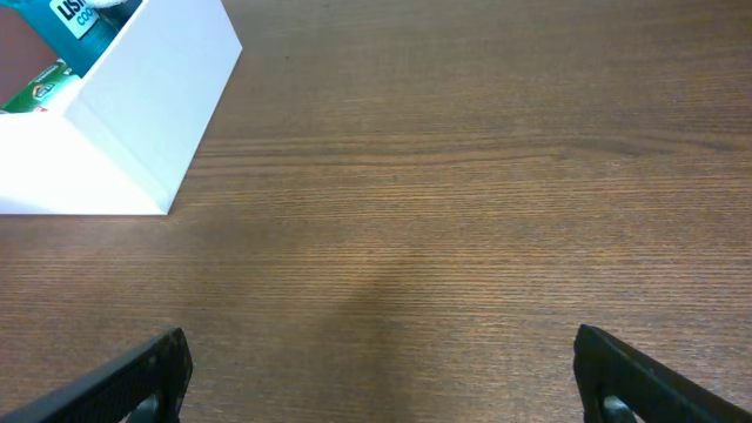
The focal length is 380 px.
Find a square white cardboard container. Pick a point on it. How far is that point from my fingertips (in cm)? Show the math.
Where the fingertips would meet: at (371, 350), depth ≈ 9.5 cm
Square white cardboard container: at (98, 154), depth ≈ 20.6 cm
Ahead = object depth − fingertip depth = 20.6 − 9.5 = 11.1 cm
Right of the fingertips ≈ -14.9 cm
Down from the fingertips ≈ -6.5 cm
Distance = √(ahead² + right² + down²) = √(11.1² + (-14.9)² + (-6.5)²) = 19.7 cm
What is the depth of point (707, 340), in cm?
17.4
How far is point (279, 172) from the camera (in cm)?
26.7
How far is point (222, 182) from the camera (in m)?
0.270
